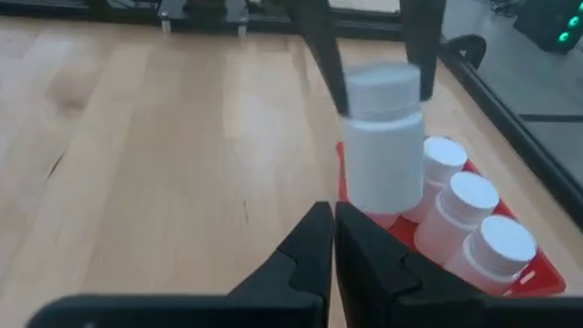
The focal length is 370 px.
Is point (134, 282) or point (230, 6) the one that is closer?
point (134, 282)

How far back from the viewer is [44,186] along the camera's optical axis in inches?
12.23

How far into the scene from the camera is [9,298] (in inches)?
9.50

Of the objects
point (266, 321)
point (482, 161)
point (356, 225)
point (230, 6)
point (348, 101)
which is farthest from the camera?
point (230, 6)

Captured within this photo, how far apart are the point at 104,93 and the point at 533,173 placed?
1.588ft

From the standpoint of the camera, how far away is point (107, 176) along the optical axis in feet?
1.07

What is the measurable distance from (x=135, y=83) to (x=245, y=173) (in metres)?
0.20

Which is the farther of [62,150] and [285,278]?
[62,150]

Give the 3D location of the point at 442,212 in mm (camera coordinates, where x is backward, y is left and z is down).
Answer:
(-273, -113, 36)

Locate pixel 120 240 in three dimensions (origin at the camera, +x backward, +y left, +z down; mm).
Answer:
(-282, 130, 58)

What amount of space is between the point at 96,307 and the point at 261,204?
0.29 metres

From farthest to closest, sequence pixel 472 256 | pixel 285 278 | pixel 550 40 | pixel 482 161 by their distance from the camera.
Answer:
pixel 550 40, pixel 482 161, pixel 472 256, pixel 285 278

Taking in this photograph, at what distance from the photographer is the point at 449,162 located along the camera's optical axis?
285 millimetres

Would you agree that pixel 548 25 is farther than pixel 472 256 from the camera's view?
Yes

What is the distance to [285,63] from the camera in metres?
0.52

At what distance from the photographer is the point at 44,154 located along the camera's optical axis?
0.34 meters

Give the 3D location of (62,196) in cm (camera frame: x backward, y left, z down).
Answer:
(-30.5, 18.8, 2.7)

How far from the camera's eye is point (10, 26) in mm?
500

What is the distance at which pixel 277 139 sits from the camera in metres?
0.39

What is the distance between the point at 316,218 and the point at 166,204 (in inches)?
9.70

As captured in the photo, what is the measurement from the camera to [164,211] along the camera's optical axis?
30.6 centimetres

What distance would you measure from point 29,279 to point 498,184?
42.1 centimetres

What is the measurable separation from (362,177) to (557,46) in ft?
11.90
